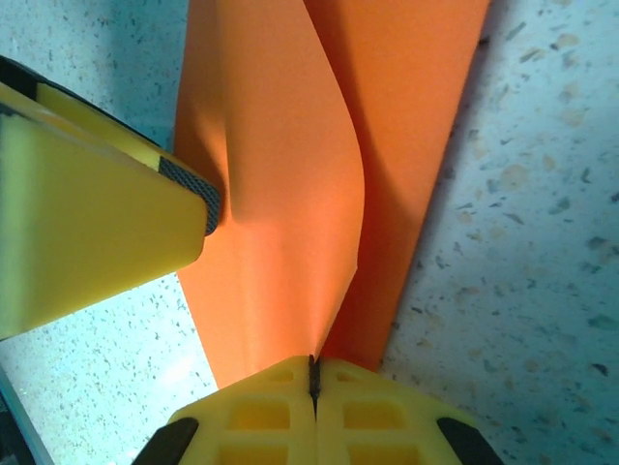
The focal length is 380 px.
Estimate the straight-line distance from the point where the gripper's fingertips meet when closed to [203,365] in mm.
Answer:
66

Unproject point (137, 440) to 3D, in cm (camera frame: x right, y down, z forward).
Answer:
(-8.8, 10.3, 19.0)

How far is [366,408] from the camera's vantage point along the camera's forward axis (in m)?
0.071

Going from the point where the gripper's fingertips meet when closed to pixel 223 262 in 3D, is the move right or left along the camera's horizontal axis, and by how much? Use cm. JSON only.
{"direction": "left", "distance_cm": 2.9}

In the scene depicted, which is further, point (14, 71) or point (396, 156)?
point (14, 71)

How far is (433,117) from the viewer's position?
2.90 inches

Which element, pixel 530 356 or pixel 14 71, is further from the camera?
pixel 14 71

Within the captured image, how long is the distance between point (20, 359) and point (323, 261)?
359mm

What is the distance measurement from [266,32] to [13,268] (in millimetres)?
70

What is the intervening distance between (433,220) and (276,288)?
0.042 meters

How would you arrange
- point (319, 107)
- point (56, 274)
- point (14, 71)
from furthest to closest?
point (14, 71) > point (319, 107) > point (56, 274)

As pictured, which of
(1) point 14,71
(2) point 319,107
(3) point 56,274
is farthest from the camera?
(1) point 14,71

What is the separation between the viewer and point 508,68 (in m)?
0.067

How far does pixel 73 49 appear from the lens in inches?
6.94

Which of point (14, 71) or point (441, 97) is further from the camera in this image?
point (14, 71)

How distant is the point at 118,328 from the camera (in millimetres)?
186

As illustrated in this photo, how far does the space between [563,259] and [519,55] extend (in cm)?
3.6

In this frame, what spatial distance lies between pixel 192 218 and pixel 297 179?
2.5cm

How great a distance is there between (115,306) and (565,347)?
0.185m

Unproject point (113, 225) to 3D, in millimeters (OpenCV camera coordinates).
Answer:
(-35, -2, 68)

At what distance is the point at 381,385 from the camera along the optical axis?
0.074 metres

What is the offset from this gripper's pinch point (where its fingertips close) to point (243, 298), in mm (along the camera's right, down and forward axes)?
(-20, -17, 14)

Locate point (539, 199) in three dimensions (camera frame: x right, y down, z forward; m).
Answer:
(0.040, -0.007, 0.066)

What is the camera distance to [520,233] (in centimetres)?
6.9

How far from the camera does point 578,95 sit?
0.200 feet

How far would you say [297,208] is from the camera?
0.089 meters

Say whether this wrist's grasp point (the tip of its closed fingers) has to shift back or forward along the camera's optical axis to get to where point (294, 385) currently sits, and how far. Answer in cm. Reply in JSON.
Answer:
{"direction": "back", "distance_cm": 1.8}
